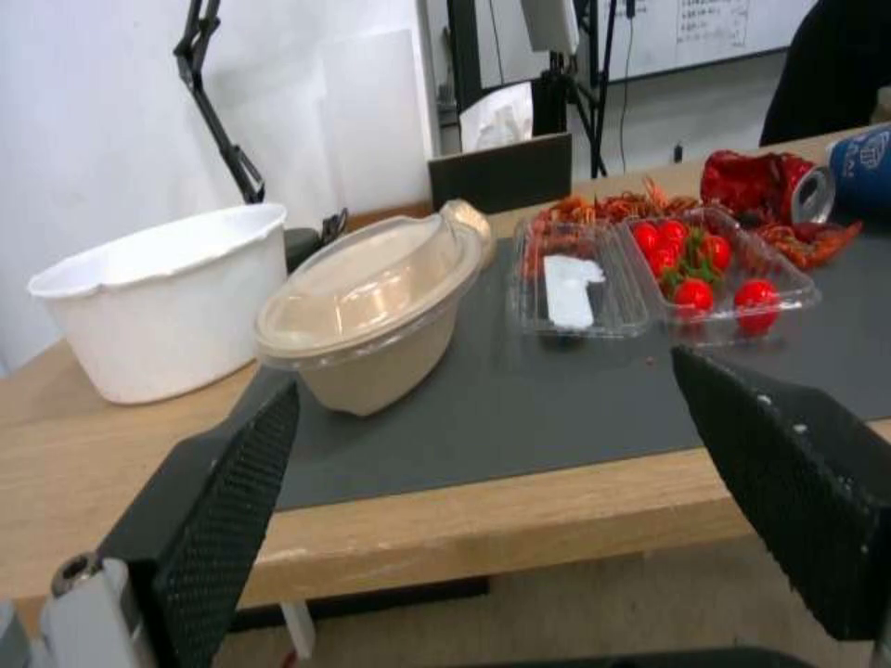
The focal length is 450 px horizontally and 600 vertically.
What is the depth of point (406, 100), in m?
0.743
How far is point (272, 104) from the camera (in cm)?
77.8
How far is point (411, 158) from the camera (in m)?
0.773
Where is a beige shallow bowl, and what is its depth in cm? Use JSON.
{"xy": [360, 318], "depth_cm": 28.4}
